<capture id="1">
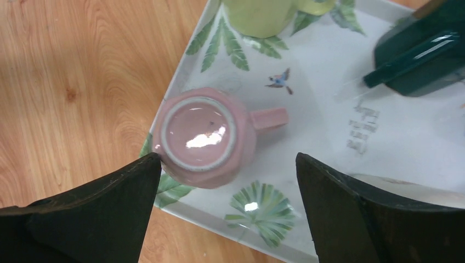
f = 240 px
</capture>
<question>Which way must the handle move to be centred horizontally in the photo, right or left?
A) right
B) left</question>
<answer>B</answer>
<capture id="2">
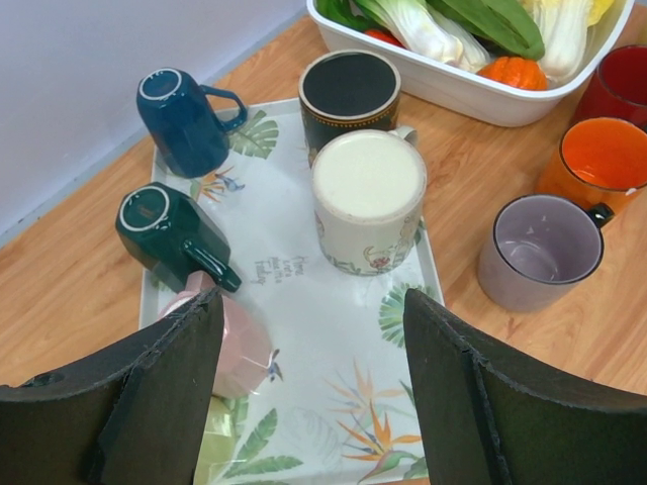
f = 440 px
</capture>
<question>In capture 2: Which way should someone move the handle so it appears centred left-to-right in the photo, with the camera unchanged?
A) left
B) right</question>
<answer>B</answer>
